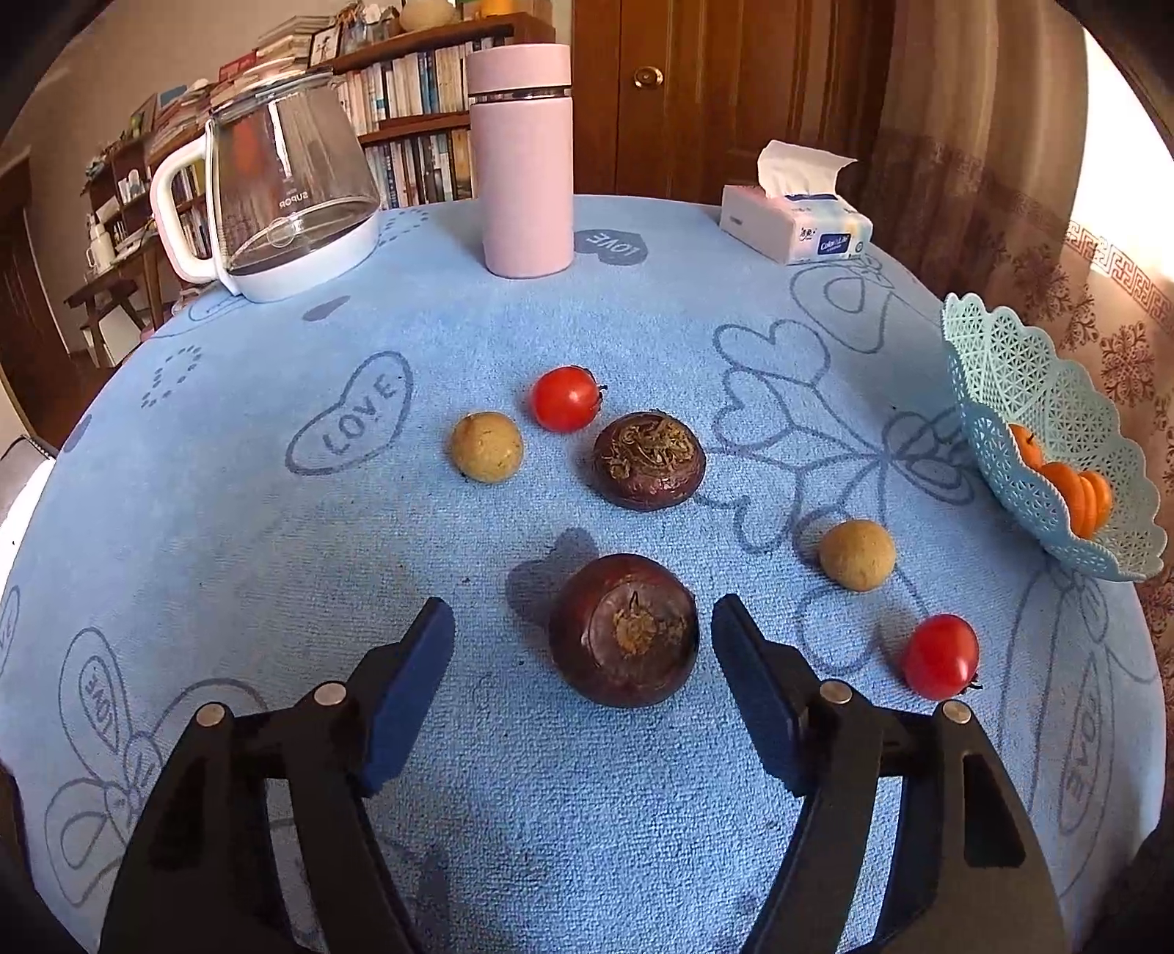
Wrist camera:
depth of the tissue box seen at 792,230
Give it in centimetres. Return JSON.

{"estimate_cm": 28.8}

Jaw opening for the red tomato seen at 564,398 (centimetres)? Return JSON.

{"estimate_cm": 2.8}

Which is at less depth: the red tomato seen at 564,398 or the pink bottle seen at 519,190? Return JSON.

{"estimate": "red tomato"}

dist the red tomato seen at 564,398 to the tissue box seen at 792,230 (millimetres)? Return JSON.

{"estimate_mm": 269}

